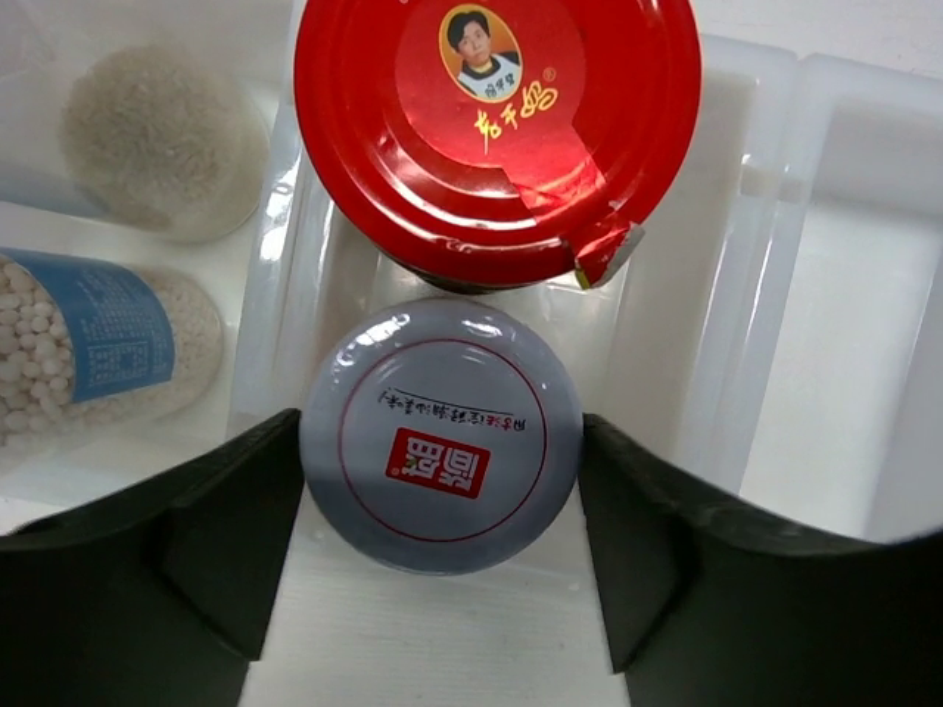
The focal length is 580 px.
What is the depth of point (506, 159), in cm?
9.1
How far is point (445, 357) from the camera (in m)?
0.133
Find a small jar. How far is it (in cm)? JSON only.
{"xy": [106, 342], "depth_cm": 15.5}
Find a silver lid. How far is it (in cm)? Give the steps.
Pixel: (444, 419)
Edges: (301, 436), (581, 436)
Size in pixels = 581 - 301 = 280 px
Real size ~ 6.5 cm
Depth = focal length * real size / size in pixels = 580 * 6.5 / 280 = 13.5 cm
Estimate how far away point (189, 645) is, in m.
0.087
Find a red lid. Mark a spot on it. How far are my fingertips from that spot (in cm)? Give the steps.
Where the fingertips would meet: at (439, 424), depth ~ 14.9 cm
Red lid: at (498, 139), depth ~ 9.0 cm
Ahead = object depth - fingertip depth = 9.0 - 14.9 = -5.9 cm
Right of the fingertips ~ 1.1 cm
Down from the fingertips ~ -5.1 cm
Total distance = sqrt(ahead**2 + right**2 + down**2) = sqrt((-5.9)**2 + 1.1**2 + (-5.1)**2) = 7.9 cm
